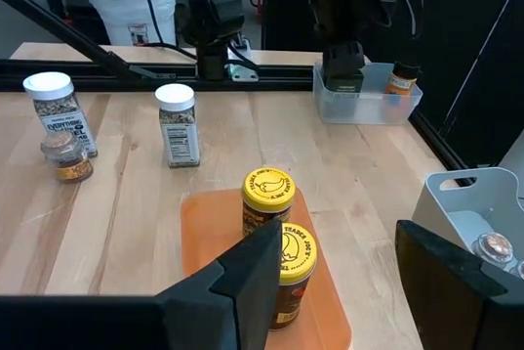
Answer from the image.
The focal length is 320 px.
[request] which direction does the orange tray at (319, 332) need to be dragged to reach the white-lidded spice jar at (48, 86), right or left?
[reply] Left.
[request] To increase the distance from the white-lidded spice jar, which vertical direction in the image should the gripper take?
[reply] Down.
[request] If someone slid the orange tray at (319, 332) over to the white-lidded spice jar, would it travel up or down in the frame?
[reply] Up.
